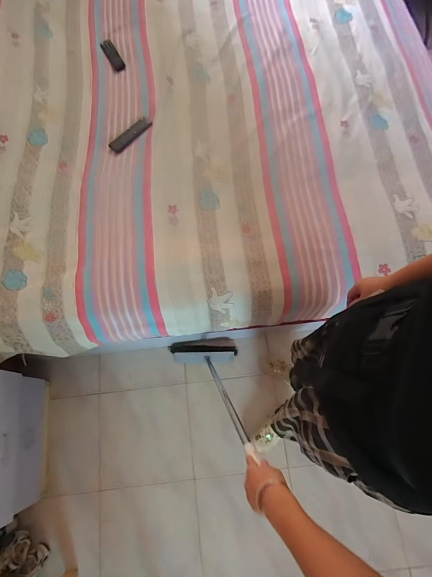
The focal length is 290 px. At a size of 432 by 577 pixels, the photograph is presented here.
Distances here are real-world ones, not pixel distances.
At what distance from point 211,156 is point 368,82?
72.3cm

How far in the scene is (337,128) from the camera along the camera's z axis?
117.6 cm

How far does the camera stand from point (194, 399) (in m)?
1.217

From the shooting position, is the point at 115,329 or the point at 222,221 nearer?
the point at 115,329

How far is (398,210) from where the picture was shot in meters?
1.013

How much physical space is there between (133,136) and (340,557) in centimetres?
129.2

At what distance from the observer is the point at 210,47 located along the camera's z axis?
4.414 ft

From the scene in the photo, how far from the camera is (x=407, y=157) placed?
1116mm

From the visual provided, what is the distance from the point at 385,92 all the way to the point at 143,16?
107.8 cm

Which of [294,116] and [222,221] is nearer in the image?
[222,221]

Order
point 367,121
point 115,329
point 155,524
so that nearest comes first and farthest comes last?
point 115,329, point 155,524, point 367,121

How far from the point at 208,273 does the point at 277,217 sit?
312 millimetres

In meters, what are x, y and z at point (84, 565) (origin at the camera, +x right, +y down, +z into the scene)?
(-0.518, 1.085, 0.970)

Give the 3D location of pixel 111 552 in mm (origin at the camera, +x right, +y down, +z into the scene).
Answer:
(-414, 1047, 990)

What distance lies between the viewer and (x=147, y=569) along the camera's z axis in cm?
96.4

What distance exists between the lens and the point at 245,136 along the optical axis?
115.8 centimetres

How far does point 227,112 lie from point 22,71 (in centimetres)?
84.6

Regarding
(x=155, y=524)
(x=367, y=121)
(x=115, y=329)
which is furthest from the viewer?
(x=367, y=121)

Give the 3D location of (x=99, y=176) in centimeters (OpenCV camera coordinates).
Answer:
(-42.9, -39.6, 110.2)

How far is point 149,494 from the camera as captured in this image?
3.504ft

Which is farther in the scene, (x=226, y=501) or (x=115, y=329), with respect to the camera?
(x=226, y=501)

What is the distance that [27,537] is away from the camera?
96.3cm

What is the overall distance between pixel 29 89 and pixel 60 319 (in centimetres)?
96.3
